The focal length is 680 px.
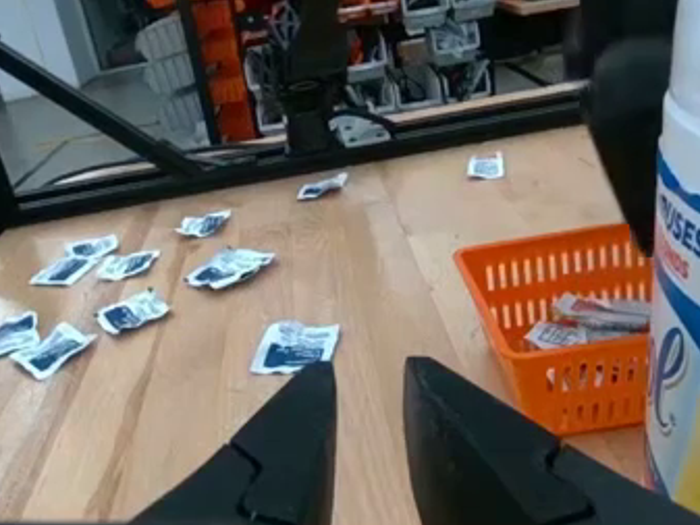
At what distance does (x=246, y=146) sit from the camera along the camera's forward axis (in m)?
0.797

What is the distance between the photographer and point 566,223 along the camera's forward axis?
0.528 meters

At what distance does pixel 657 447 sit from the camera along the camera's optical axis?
0.148 metres

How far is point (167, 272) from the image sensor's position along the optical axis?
55.3 centimetres

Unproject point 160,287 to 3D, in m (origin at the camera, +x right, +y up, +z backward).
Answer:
(-0.152, -0.020, -0.529)

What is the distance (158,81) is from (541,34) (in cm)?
161.1

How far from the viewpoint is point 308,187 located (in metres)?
0.687

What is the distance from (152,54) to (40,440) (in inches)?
111.37

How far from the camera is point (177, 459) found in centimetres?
34.2

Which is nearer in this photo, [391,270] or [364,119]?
[391,270]

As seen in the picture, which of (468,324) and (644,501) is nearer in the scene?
(644,501)

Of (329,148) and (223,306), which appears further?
(329,148)

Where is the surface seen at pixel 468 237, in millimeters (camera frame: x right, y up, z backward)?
(90, 19, -530)

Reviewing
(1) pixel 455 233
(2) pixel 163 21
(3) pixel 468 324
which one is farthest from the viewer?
(2) pixel 163 21

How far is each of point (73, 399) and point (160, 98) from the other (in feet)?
9.316

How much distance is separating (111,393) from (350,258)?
0.685 feet

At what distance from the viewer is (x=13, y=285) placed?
58.0 cm

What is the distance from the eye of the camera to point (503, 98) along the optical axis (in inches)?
32.12

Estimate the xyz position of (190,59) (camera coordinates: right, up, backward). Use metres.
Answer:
(-0.704, 0.890, -2.903)

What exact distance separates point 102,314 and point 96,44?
4.899 meters

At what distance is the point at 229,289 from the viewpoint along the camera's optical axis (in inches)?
20.02

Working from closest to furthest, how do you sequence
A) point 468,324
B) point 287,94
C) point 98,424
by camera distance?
point 98,424, point 468,324, point 287,94

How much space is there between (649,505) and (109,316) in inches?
18.73
